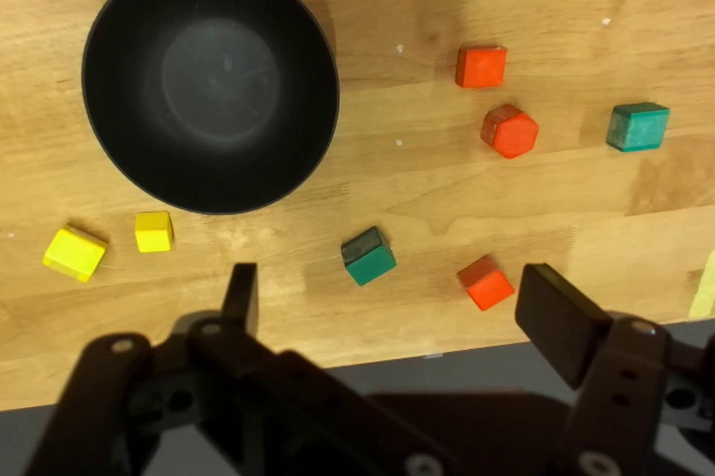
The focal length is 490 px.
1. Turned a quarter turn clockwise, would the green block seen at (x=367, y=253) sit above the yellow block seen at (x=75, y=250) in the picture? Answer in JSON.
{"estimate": "no"}
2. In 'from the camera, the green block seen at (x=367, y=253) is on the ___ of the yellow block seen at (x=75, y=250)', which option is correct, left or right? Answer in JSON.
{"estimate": "right"}
